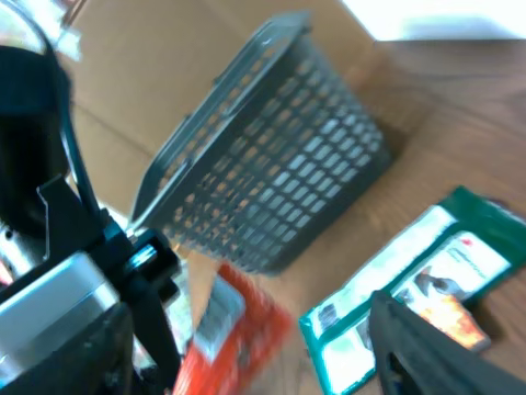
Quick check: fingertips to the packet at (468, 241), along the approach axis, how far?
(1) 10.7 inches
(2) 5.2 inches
1
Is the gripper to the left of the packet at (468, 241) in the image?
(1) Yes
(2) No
1
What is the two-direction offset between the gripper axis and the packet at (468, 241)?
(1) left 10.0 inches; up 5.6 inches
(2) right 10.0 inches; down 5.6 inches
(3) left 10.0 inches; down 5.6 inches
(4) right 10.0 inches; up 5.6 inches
2
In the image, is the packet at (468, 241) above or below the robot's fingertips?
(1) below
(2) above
2
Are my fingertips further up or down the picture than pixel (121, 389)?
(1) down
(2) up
2
